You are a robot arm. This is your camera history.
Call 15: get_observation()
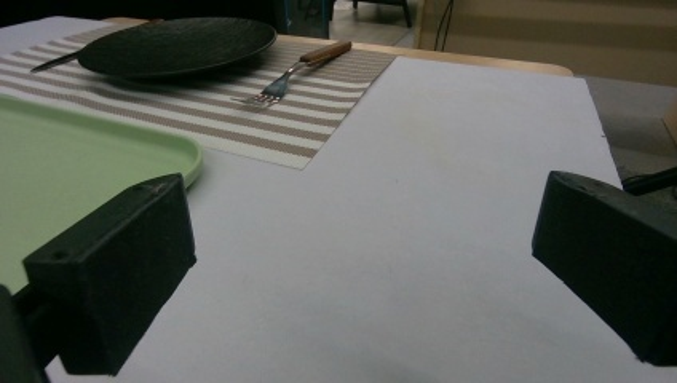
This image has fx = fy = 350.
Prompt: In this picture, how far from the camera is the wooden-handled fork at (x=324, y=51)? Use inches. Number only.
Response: 15.0

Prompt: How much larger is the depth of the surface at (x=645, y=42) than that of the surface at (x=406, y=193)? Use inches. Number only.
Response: 37.3

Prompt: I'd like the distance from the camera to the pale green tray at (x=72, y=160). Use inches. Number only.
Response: 9.4

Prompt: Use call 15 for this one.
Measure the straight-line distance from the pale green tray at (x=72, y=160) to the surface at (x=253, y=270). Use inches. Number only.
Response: 6.7

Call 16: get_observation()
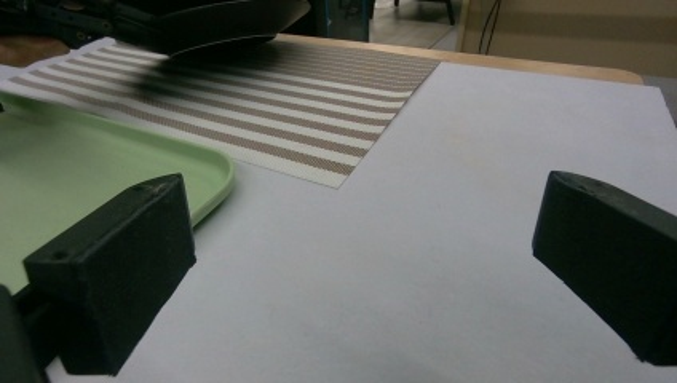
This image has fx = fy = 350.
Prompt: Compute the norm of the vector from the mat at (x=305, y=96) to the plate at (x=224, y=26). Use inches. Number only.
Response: 4.1

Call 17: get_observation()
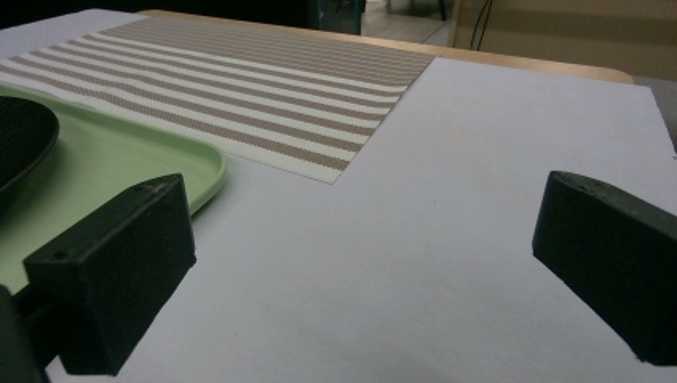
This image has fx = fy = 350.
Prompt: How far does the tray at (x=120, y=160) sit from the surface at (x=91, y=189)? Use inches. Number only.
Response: 1.2

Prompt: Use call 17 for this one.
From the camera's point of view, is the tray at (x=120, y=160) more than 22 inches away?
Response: nope

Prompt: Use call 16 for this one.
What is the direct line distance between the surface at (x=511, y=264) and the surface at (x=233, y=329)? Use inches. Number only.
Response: 5.3

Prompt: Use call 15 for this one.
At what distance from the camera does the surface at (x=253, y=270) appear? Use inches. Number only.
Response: 6.7

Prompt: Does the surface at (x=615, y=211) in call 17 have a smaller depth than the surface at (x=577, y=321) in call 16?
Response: yep

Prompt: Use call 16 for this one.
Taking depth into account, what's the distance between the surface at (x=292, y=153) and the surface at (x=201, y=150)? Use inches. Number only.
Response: 2.5

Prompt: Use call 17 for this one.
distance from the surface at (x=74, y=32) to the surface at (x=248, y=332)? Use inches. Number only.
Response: 21.9

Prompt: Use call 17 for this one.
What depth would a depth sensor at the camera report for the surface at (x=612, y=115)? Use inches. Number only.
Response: 10.5

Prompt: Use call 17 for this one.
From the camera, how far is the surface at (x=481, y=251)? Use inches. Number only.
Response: 6.8

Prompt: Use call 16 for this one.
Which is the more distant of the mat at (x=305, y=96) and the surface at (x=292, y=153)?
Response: mat at (x=305, y=96)

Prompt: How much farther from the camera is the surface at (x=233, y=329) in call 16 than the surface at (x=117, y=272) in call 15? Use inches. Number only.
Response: 3.5

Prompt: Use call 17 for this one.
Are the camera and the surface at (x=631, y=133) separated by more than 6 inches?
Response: yep

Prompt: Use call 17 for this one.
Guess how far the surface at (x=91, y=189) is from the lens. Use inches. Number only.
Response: 8.3

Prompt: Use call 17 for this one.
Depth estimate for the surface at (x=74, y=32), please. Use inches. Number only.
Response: 19.1

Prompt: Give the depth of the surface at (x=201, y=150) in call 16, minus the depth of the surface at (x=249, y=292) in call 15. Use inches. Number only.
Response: 3.2

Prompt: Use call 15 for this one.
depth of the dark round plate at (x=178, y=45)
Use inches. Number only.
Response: 16.6

